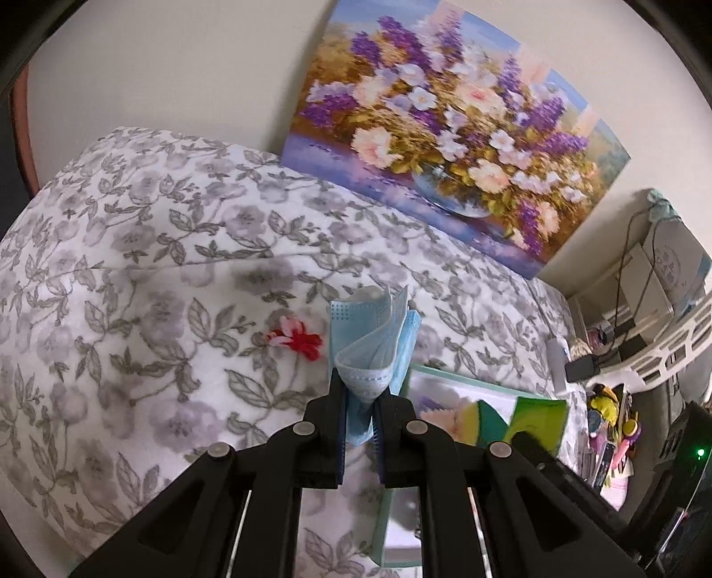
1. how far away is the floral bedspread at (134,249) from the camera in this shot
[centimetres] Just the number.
27.0
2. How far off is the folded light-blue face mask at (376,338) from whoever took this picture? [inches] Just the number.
4.4
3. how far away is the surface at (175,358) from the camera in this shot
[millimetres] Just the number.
237
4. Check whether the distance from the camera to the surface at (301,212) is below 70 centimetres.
yes
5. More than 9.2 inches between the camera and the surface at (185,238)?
yes
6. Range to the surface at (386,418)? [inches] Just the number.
3.4
